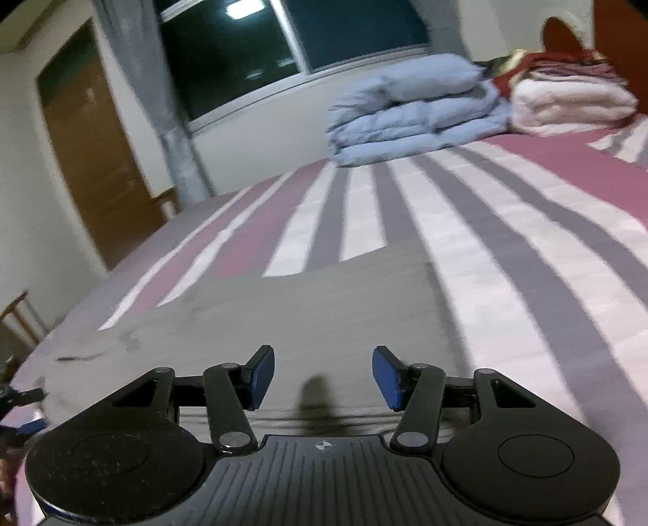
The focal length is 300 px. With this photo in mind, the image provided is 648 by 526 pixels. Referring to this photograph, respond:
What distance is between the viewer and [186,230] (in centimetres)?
89.8

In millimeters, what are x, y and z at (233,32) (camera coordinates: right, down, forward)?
(-559, -1458, 1258)

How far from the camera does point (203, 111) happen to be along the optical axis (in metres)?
1.508

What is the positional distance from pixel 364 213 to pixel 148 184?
5.882 feet

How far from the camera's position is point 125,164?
154.8 centimetres

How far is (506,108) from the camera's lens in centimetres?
64.0

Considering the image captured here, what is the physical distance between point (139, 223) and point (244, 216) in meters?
1.523

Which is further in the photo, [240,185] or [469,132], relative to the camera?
[240,185]

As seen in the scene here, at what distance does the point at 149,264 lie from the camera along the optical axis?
710mm

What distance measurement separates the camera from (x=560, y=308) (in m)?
0.177

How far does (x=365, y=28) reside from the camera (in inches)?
48.85

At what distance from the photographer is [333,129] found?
0.761 metres

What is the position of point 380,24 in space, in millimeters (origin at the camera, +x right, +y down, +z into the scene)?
(297, -1434, 1221)

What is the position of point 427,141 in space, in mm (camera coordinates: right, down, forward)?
(266, -371, 713)

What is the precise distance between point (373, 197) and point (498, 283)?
1.076ft

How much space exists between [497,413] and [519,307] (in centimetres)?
17.3

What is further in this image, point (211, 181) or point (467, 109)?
point (211, 181)

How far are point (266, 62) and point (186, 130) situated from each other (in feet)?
2.036

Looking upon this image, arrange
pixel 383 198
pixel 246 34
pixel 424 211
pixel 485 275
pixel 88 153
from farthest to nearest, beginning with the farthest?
1. pixel 88 153
2. pixel 246 34
3. pixel 383 198
4. pixel 424 211
5. pixel 485 275

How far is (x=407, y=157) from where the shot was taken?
2.352ft

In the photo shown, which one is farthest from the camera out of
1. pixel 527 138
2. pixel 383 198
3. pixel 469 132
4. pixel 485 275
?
pixel 469 132

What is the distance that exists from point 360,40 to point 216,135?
1000 mm

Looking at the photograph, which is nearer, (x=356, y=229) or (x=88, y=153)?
(x=356, y=229)
